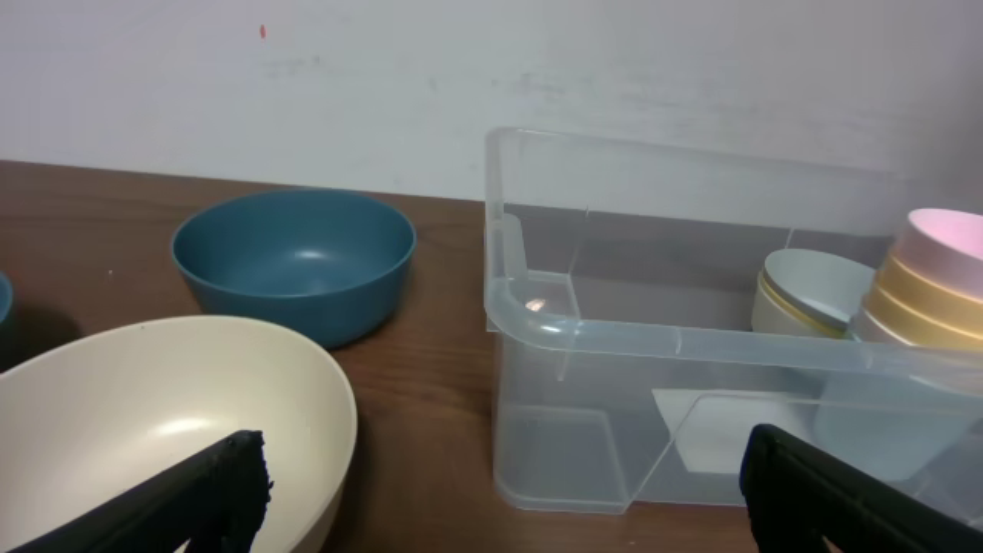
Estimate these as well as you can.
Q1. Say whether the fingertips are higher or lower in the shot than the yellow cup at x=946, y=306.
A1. The fingertips are lower in the shot.

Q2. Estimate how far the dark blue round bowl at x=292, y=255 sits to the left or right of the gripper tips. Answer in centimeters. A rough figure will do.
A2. For the dark blue round bowl at x=292, y=255: 18 centimeters left.

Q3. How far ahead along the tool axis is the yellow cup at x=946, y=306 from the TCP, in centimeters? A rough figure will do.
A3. 14 centimeters.

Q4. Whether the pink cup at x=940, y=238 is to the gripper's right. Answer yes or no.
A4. yes

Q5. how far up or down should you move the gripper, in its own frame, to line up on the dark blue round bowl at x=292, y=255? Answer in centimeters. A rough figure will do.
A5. The up/down offset of the dark blue round bowl at x=292, y=255 from the tool axis, in the tool frame, is 10 centimeters down.

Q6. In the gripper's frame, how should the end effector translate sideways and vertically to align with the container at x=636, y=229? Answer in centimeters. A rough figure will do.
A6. Aligning the claw with the container at x=636, y=229 in the gripper frame takes 13 centimeters right and 9 centimeters down.

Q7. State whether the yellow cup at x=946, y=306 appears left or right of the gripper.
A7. Confirmed: right.

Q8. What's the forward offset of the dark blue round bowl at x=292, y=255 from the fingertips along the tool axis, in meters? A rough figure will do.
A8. Still 0.33 meters.

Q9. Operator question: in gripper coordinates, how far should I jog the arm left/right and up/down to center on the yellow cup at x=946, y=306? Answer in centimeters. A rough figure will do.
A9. To line the gripper up with the yellow cup at x=946, y=306 in its own frame, it should move 22 centimeters right and 4 centimeters down.

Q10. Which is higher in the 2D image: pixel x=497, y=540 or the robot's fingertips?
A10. In the 2D image, the robot's fingertips appear higher than pixel x=497, y=540.

